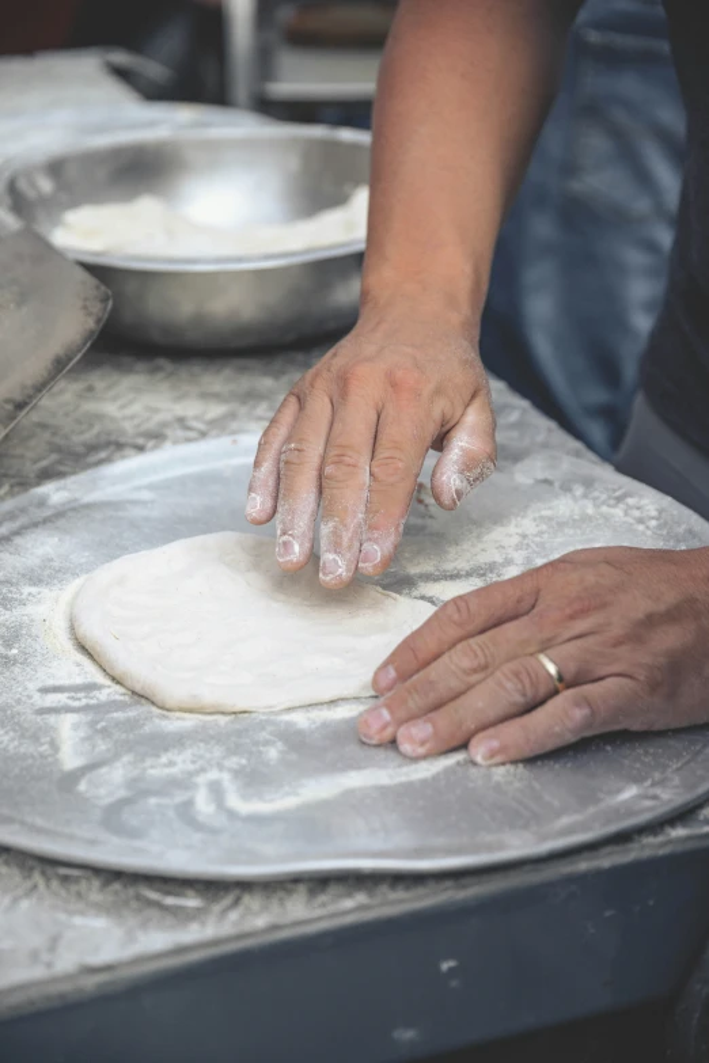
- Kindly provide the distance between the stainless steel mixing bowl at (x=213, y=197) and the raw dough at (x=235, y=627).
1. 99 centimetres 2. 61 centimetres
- 2
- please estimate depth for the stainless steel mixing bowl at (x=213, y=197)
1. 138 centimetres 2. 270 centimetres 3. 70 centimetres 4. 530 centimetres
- 1
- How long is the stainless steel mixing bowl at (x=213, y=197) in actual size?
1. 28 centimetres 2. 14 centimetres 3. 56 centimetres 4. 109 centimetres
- 1
